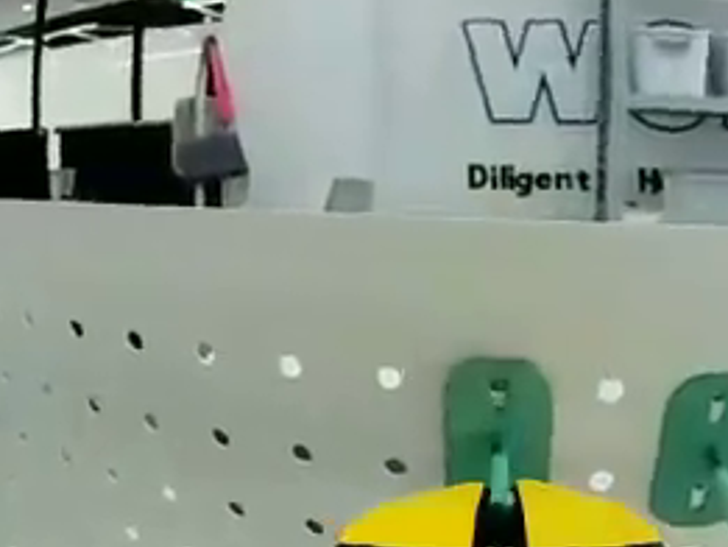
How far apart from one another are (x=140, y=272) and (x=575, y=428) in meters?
0.120

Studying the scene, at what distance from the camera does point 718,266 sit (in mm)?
109

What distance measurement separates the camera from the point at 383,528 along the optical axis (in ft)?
0.300

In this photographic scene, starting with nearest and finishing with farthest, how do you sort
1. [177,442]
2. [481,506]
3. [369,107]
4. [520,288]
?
[481,506] < [520,288] < [177,442] < [369,107]

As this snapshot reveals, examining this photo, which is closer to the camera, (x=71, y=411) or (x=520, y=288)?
(x=520, y=288)

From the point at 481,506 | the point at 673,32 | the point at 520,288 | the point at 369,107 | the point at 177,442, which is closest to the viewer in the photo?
the point at 481,506

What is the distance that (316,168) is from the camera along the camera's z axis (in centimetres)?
244.0

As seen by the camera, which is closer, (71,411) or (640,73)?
(71,411)

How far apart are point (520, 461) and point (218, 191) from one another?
2.603 metres

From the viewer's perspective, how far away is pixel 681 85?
1663 mm

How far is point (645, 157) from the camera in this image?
2.194 meters

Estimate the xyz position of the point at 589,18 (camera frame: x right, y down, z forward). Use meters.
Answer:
(0.924, -1.081, 2.188)

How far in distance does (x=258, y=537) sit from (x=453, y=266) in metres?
0.109

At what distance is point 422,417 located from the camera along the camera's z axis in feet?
0.460

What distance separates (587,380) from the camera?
0.410 feet

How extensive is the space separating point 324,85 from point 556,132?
99.8 cm

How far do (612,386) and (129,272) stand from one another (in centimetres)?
12.9

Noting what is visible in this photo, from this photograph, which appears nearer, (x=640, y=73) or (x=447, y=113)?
(x=640, y=73)

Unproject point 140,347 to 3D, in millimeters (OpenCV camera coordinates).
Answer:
(-66, 22, 164)

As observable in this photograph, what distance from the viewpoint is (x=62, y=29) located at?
142.25 inches

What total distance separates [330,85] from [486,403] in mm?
2360

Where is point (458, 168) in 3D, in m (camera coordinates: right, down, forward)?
(0.407, -0.453, 2.508)

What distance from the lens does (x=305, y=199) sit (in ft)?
8.139
